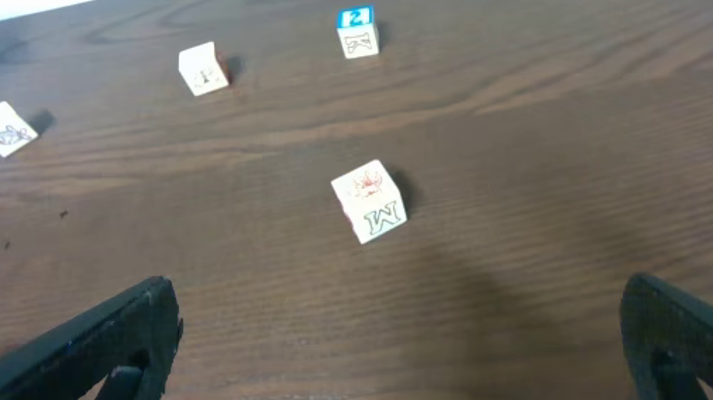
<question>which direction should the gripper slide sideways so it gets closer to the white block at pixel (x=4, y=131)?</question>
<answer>Left.</answer>
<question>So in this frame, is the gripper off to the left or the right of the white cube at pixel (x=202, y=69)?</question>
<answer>Right.</answer>
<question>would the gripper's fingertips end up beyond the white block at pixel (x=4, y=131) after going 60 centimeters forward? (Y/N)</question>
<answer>Y.</answer>
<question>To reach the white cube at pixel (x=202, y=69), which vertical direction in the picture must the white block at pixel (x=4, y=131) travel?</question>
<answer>Up.</answer>
